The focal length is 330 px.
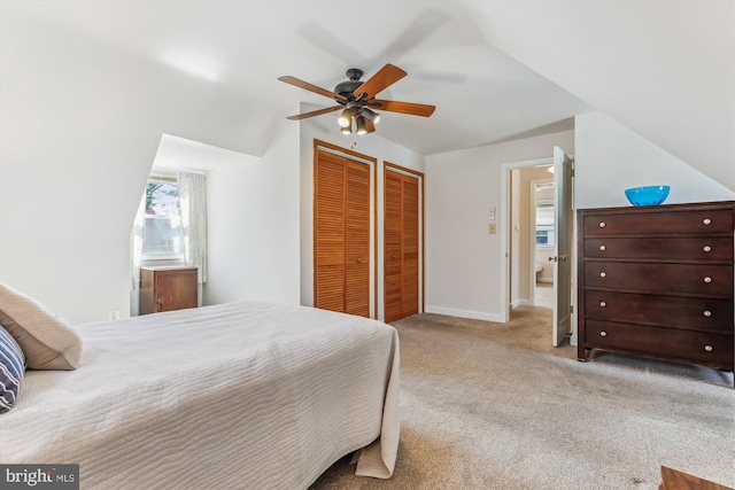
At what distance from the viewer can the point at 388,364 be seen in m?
1.70

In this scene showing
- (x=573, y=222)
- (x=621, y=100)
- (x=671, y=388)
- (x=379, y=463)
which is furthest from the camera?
(x=573, y=222)

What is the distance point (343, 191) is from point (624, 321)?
2.97 metres

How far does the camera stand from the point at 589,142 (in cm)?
344

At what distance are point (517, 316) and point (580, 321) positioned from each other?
6.41 ft

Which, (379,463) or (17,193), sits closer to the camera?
(379,463)

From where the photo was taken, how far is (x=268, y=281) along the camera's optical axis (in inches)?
143

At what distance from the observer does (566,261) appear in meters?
3.79

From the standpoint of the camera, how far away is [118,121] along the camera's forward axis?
2582mm

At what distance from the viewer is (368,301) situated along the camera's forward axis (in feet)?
14.0

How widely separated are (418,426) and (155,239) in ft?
13.2

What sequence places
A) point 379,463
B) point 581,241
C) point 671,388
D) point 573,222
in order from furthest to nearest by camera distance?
1. point 573,222
2. point 581,241
3. point 671,388
4. point 379,463

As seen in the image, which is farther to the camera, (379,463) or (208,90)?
(208,90)

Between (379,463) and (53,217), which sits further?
(53,217)

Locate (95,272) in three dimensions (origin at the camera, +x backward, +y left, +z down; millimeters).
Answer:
(-2971, 2420, 246)

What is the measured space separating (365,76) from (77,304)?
10.3ft

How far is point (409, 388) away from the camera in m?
2.45

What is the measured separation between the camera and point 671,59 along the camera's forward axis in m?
1.23

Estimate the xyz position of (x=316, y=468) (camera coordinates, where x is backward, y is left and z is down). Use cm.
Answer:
(-130, 20, 87)

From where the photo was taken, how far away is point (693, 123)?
168cm

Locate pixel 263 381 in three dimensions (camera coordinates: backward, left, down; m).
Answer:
(-1.11, 0.35, 0.46)

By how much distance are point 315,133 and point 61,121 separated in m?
2.02

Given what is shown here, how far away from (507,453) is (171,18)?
3.06m
